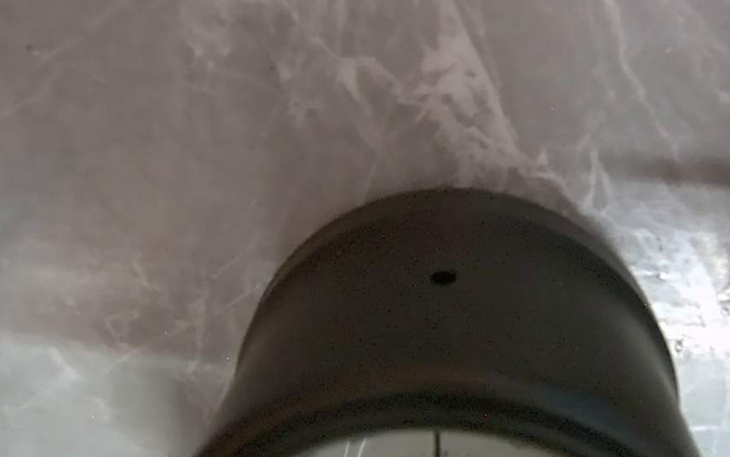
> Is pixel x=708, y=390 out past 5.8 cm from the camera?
Yes.
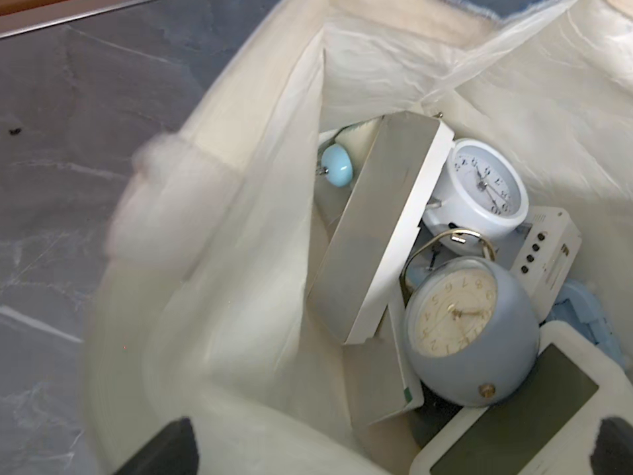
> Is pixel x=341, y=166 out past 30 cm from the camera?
Yes.
